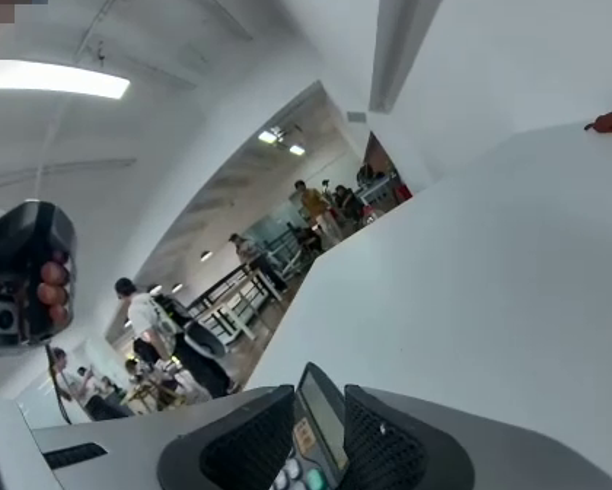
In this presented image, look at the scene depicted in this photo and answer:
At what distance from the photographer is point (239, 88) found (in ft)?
6.867

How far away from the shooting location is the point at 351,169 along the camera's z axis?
4574 mm

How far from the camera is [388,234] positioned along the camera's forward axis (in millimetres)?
573

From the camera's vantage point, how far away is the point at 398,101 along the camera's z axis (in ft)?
4.770

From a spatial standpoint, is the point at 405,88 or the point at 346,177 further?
the point at 346,177

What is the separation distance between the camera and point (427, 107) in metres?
1.125

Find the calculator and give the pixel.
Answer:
(300, 467)

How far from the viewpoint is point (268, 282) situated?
11.304 ft

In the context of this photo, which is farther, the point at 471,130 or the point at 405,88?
the point at 405,88

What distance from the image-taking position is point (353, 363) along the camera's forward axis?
226 mm

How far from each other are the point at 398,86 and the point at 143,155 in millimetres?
2984

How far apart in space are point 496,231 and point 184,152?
2963 millimetres

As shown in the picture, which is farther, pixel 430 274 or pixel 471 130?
pixel 471 130

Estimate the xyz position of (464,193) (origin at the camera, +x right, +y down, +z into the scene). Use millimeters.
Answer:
(375, -134, 461)

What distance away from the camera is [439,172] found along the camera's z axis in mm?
1632

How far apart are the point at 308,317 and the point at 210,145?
2534 mm

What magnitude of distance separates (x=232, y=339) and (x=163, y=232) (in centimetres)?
182.5

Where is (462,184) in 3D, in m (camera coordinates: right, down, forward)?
(0.421, -0.176, 0.523)
